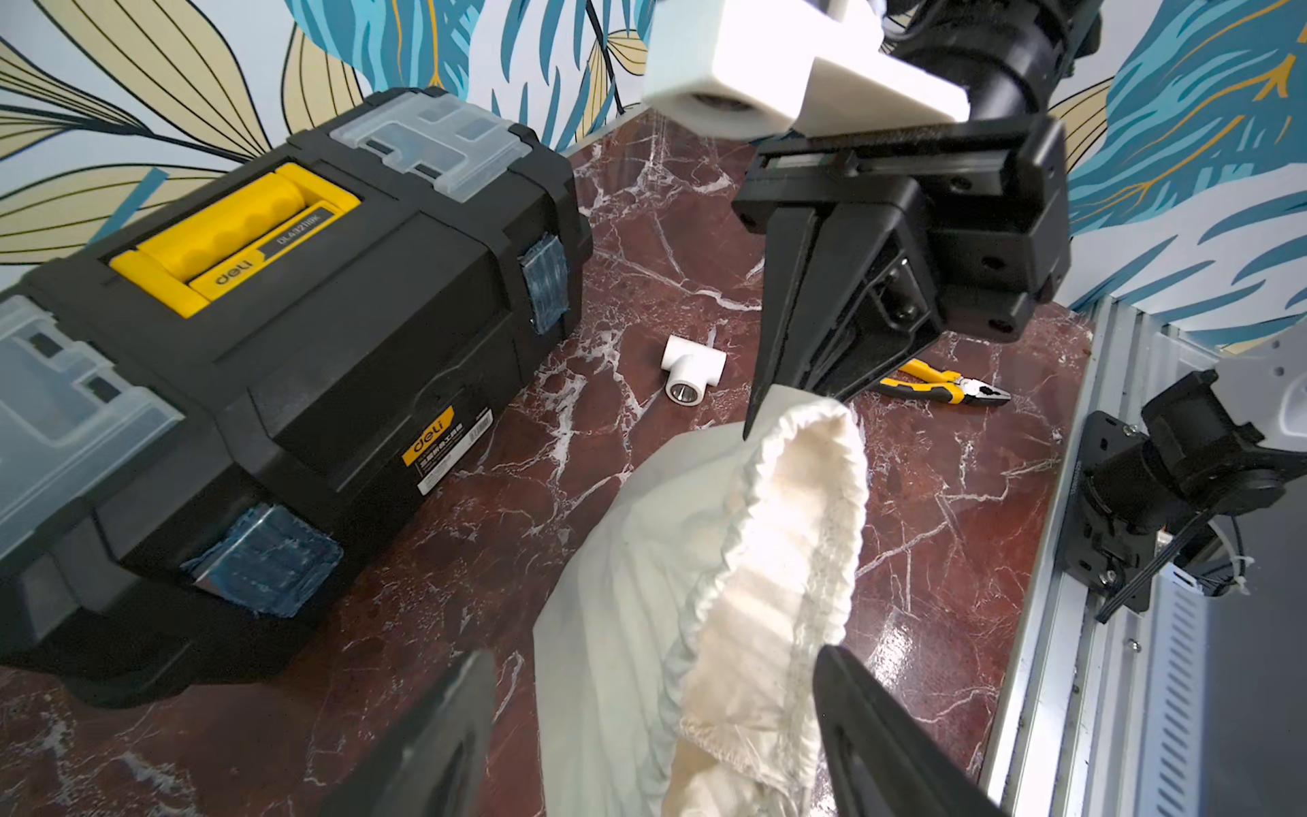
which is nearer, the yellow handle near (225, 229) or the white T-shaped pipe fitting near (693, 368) the yellow handle
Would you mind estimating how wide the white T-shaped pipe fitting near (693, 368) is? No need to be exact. 6cm
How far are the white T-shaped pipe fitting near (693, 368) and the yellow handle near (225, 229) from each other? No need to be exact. 36cm
